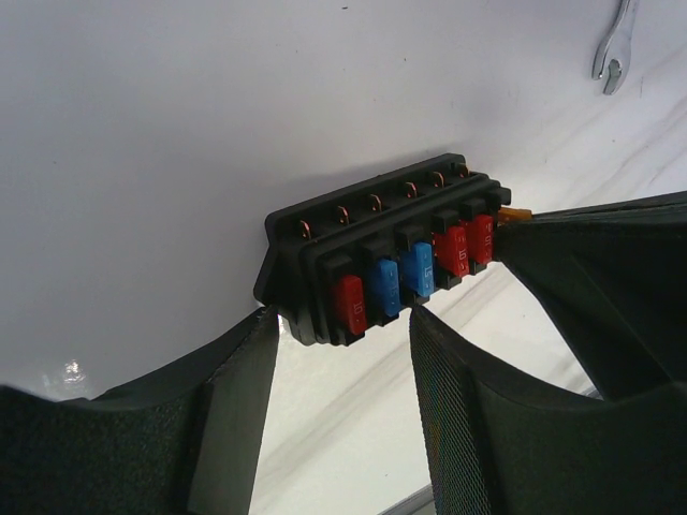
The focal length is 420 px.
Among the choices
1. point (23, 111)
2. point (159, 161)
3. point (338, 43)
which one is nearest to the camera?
point (23, 111)

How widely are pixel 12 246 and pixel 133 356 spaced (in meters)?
0.047

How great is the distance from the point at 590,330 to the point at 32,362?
17.0cm

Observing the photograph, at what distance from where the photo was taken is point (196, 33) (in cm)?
11.9

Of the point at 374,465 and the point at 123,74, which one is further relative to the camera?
the point at 374,465

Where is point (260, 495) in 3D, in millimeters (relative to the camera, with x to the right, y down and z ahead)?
(-36, 101, 178)

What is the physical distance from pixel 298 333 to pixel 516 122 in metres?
0.153

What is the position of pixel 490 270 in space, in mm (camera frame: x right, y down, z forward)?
(80, 6, 230)

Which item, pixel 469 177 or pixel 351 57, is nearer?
pixel 351 57

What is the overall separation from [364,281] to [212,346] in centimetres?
5.4

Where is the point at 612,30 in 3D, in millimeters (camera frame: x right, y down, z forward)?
(151, -129, 233)

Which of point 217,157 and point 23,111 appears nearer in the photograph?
point 23,111

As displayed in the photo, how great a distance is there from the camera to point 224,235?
139mm

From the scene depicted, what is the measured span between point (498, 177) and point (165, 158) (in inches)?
6.28

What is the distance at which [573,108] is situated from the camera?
23.5 centimetres

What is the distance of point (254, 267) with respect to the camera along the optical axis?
149 millimetres

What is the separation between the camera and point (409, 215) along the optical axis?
14.9 cm

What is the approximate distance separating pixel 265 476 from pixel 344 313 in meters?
0.093

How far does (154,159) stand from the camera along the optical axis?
121mm

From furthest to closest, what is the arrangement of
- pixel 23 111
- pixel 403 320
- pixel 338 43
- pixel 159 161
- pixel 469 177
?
pixel 403 320, pixel 469 177, pixel 338 43, pixel 159 161, pixel 23 111

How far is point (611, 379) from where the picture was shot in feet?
0.418

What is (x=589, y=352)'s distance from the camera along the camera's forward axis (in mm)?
134

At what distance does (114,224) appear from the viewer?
11.9 cm
